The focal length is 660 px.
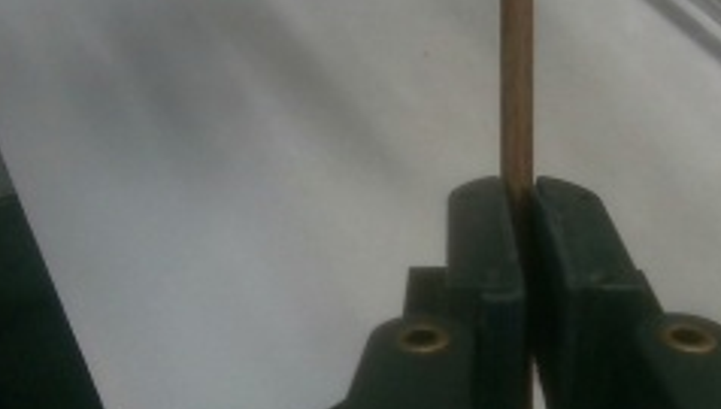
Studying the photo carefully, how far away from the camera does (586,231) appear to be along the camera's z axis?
0.08 m

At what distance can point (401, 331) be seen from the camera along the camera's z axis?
71mm

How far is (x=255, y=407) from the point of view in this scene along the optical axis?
178mm

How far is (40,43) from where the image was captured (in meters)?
0.25

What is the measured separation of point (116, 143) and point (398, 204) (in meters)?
0.09

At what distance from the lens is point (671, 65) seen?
21.2cm

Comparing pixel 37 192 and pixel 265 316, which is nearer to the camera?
pixel 265 316

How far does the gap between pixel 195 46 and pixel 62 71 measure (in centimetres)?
4.5

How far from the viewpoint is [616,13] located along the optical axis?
0.23 m

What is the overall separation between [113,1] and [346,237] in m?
0.13

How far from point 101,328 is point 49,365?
0.458 ft

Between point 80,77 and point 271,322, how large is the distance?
4.56 inches

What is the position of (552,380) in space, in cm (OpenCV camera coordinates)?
(2.4, 2.1, 7.8)

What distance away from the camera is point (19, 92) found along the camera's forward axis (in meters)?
0.24

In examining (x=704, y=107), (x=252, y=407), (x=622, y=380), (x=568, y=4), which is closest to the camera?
(x=622, y=380)

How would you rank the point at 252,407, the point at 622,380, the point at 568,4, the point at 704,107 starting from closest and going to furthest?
the point at 622,380 < the point at 252,407 < the point at 704,107 < the point at 568,4

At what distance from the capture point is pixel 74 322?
196 mm

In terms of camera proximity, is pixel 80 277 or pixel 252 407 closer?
pixel 252 407

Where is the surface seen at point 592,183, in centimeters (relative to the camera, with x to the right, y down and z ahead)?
(7.1, -0.6, 19.4)

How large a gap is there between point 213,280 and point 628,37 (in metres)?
0.16

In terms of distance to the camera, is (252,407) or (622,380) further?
(252,407)

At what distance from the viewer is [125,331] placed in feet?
0.63

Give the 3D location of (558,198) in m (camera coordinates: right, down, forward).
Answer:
(0.028, -0.001, 0.091)
